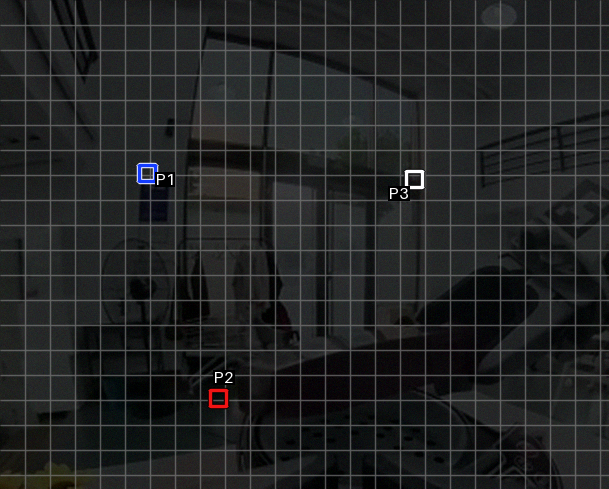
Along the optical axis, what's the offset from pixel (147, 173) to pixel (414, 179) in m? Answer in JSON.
{"answer_m": 1.76}
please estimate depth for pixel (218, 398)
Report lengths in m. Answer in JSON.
{"answer_m": 2.32}
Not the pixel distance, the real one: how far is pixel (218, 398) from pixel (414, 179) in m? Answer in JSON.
{"answer_m": 4.45}
